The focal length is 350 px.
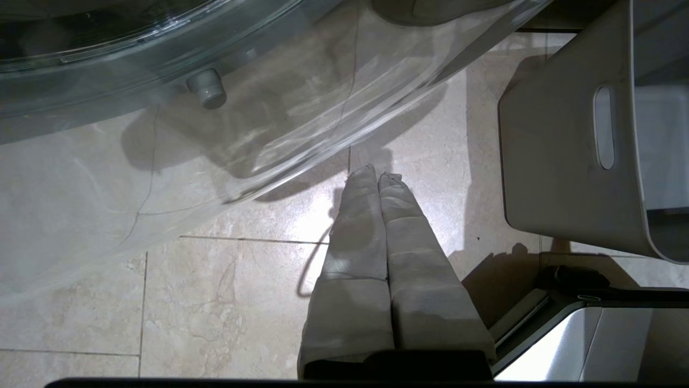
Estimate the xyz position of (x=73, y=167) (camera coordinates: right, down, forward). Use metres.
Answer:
(-0.473, -0.053, 0.609)

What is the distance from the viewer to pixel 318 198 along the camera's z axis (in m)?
0.607

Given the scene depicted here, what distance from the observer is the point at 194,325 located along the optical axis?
60.0 centimetres

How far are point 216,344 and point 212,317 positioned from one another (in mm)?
47

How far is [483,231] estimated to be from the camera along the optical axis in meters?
0.604

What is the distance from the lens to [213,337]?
1.967 feet

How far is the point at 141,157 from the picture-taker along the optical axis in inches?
23.94

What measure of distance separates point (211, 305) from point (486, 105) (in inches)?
23.14

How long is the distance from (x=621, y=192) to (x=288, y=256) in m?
0.464

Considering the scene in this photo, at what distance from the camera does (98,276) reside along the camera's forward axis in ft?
1.982

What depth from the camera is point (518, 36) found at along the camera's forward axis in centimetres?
61.7

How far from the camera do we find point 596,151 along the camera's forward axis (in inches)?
13.85

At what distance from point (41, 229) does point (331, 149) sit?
52.4cm

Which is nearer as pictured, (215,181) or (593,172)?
(593,172)

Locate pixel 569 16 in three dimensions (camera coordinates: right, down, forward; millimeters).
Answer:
(365, -293, 563)

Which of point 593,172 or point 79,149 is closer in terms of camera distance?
point 593,172

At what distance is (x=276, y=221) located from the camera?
0.605 metres

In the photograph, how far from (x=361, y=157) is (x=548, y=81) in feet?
0.964

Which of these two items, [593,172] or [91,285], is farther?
[91,285]

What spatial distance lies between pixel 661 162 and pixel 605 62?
409 mm

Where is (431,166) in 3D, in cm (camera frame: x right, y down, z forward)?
(15.1, -5.4, 60.7)
